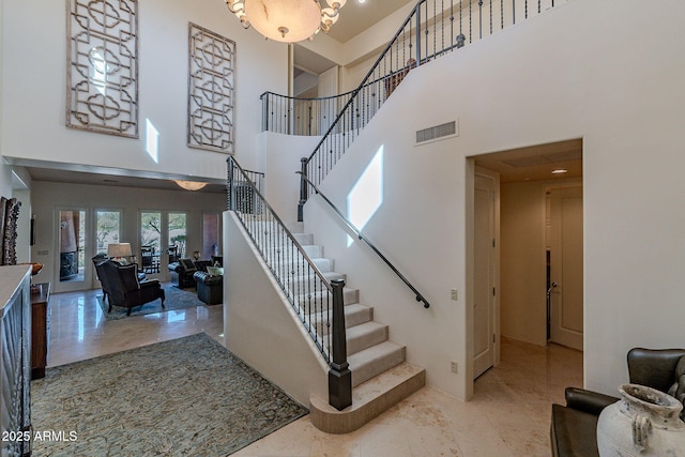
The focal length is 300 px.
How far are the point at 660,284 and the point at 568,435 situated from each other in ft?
4.06

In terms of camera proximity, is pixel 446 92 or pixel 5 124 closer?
pixel 446 92

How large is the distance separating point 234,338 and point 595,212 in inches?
173

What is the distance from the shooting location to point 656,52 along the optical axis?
82.9 inches

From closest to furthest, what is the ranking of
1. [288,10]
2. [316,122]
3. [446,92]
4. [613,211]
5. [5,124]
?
[613,211]
[288,10]
[446,92]
[5,124]
[316,122]

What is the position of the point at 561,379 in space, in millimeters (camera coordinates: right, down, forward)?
(2642, 1822, 3578)

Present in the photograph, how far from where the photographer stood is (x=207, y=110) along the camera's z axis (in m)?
5.70

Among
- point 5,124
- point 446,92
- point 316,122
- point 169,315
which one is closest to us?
point 446,92

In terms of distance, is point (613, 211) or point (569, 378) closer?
point (613, 211)

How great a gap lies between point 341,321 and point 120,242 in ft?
31.8

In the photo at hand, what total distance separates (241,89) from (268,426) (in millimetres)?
6060

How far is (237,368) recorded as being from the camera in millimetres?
3852

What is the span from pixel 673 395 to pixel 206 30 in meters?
7.74

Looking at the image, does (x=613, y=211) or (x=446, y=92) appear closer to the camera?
(x=613, y=211)

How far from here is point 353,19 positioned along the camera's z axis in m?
7.18

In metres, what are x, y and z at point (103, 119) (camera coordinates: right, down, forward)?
(-3.74, -1.70, 4.63)

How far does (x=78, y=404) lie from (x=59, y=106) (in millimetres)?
4017

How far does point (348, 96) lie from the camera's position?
8.02m

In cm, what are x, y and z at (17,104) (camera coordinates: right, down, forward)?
(-434, -166, 396)

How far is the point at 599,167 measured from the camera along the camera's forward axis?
233cm

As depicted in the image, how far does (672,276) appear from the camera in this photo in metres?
2.04

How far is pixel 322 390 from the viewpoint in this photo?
2.84 metres

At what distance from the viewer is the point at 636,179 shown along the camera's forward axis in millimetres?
2172
